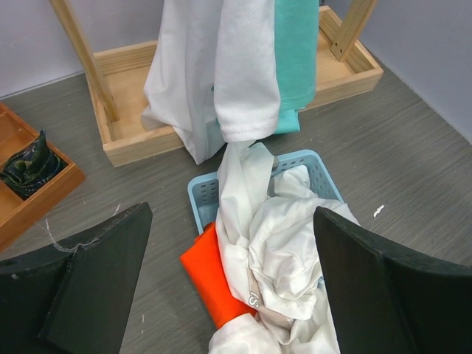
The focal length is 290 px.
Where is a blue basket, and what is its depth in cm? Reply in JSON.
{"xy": [202, 188], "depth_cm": 42.9}
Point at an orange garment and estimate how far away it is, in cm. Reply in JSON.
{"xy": [200, 261], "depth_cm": 33.9}
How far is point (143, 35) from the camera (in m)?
0.642
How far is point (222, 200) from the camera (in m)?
0.378
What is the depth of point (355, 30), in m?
0.598
